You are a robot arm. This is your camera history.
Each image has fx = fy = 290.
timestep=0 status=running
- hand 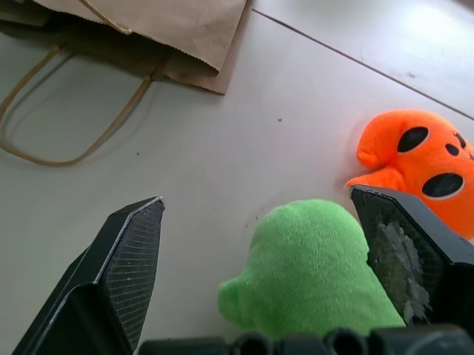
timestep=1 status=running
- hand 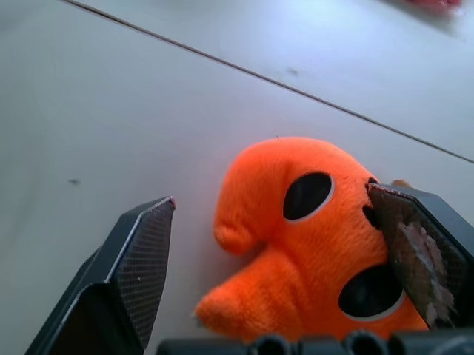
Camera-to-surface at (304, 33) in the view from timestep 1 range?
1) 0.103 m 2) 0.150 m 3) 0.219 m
3
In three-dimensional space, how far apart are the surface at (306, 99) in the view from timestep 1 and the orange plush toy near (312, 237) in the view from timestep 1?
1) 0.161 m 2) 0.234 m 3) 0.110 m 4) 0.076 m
3
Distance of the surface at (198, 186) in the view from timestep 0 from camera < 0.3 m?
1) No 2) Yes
2
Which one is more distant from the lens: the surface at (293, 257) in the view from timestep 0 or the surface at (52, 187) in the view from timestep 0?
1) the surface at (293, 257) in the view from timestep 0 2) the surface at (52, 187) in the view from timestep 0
2
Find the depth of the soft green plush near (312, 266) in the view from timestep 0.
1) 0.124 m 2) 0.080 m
1
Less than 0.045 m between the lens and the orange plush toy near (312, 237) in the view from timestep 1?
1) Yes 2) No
2
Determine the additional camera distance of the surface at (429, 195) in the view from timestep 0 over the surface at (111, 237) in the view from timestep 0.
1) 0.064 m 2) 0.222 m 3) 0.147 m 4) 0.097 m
4
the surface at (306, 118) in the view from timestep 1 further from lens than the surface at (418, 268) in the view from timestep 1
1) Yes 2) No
1
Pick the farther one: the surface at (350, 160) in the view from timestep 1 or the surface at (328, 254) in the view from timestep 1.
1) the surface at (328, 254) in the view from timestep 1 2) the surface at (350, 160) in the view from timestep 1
2
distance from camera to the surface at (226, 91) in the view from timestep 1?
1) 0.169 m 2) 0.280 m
1
